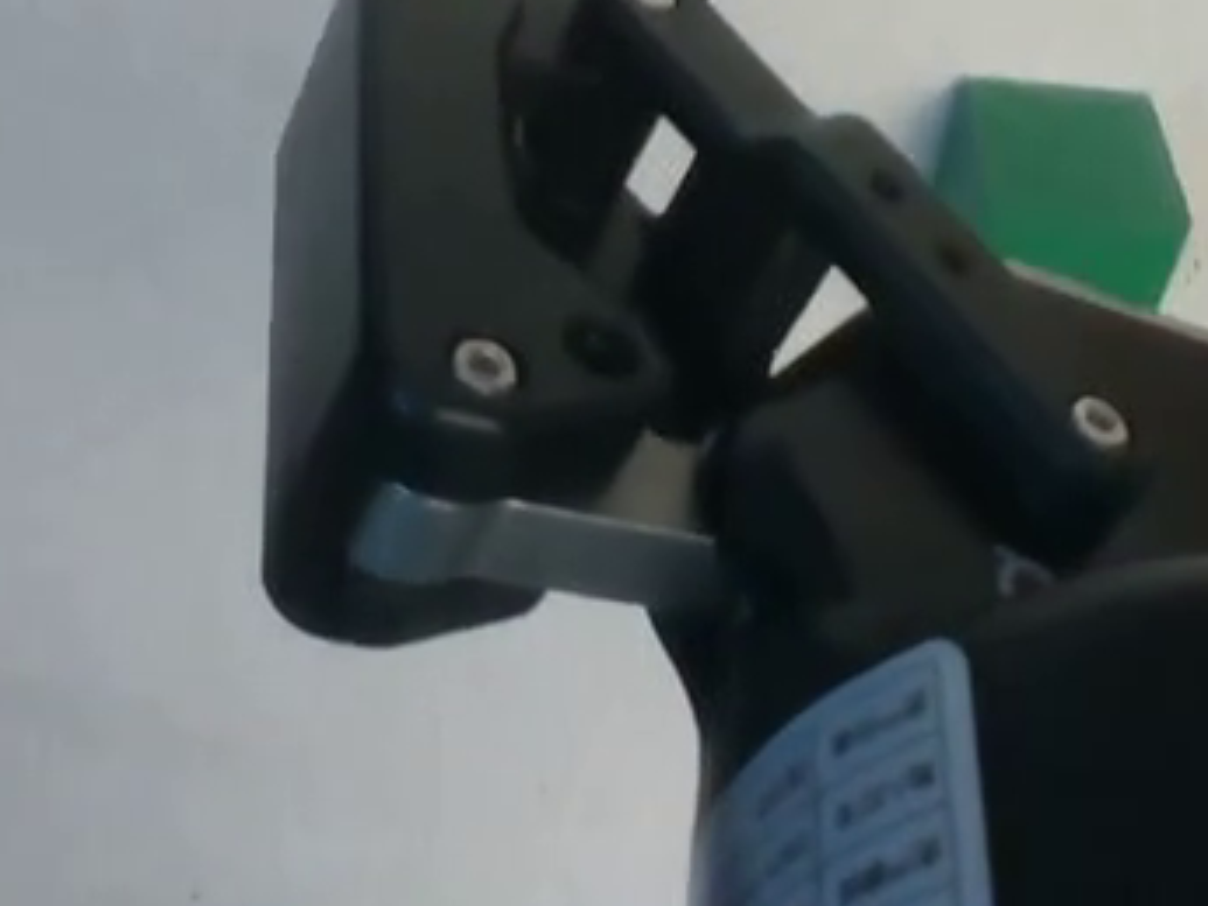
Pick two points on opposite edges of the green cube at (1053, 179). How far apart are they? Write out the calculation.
Actual span ≈ 6.3 cm
Edges: (939, 151), (1184, 212)
Span in the image = √((1184 - 939)² + (212 - 151)²) = 252 px
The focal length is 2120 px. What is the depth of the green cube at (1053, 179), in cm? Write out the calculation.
Depth = focal length · actual span / span in the image = 2120 · 6.3 / 252 = 53.0 cm
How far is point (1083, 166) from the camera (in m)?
0.506
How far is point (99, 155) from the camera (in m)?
0.522
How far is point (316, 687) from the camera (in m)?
0.668
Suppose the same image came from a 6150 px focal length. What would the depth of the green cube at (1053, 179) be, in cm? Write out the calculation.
Depth = focal length · actual span / span in the image = 6150 · 6.3 / 252 = 153.8 cm
